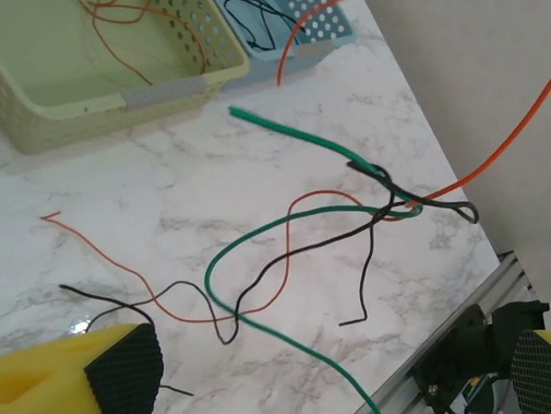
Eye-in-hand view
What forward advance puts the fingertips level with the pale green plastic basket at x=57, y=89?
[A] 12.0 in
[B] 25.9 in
A
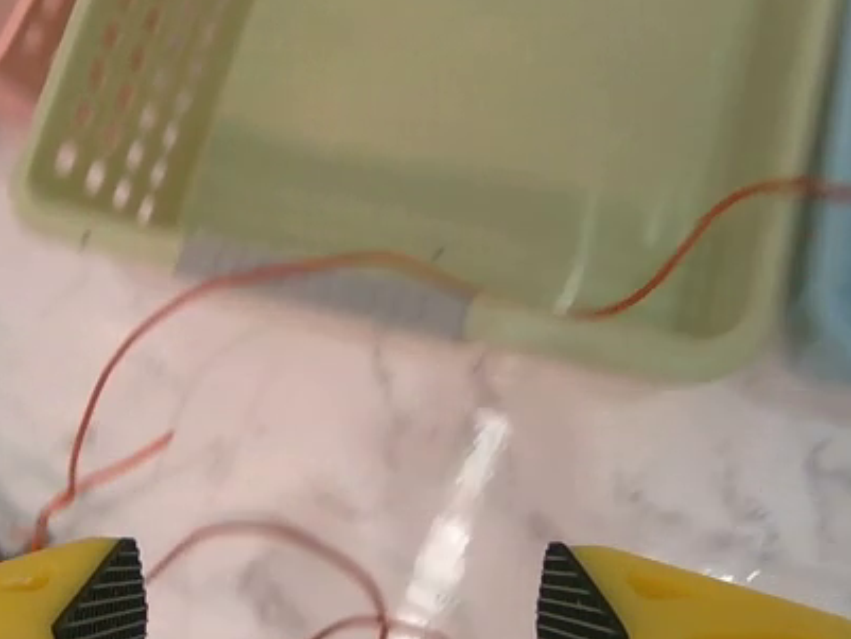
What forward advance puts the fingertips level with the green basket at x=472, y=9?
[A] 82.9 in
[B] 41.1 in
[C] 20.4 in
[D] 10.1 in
D
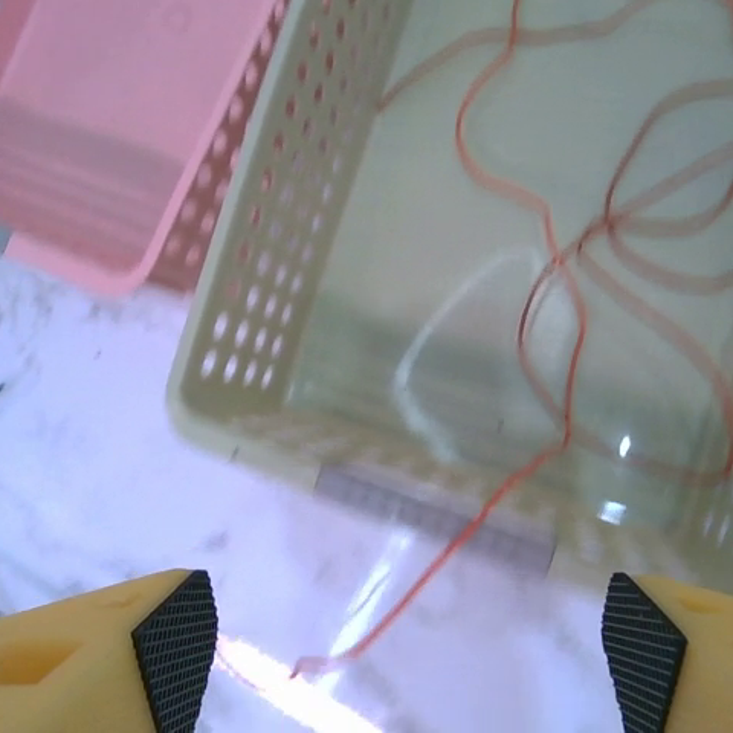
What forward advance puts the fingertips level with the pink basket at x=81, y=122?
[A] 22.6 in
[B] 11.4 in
B
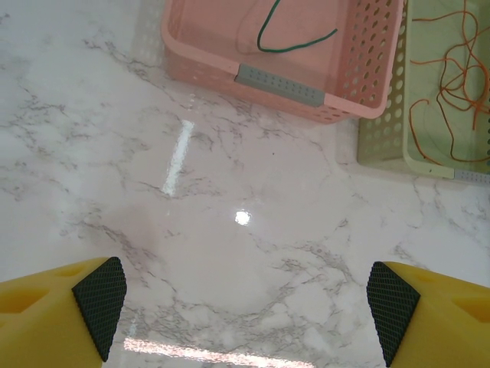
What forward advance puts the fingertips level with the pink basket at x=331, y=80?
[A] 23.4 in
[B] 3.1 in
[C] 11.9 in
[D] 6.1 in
C
